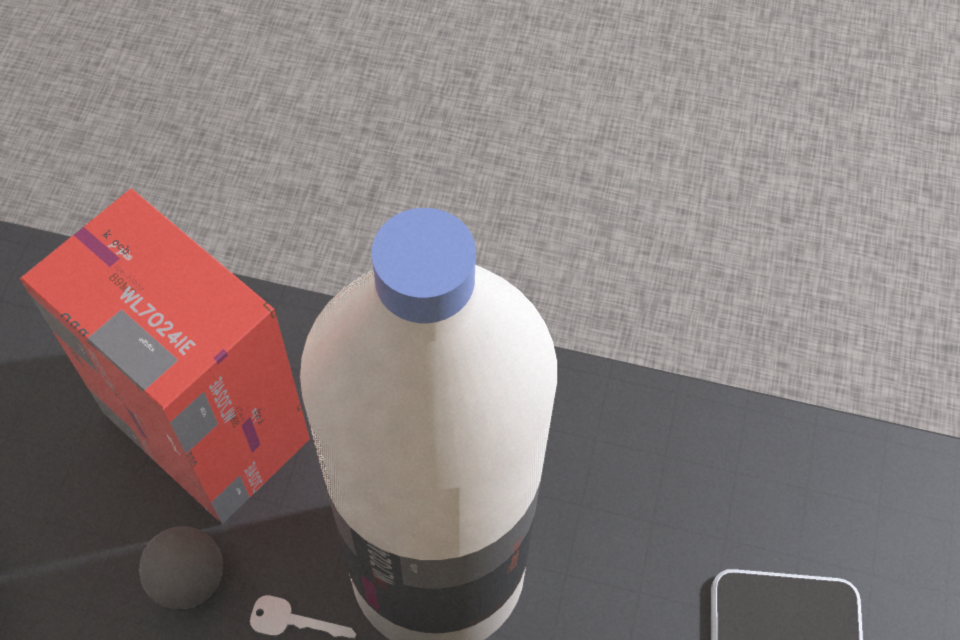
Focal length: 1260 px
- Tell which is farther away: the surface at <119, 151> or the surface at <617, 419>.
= surface at <119, 151>
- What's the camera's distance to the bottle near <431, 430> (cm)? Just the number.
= 39.7
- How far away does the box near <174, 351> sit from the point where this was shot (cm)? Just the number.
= 52.7
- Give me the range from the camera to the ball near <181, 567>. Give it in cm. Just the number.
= 59.6
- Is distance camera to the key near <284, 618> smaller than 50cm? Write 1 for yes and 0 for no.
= 0
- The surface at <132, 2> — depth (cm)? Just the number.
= 201.4
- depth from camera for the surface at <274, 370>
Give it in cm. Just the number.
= 57.7
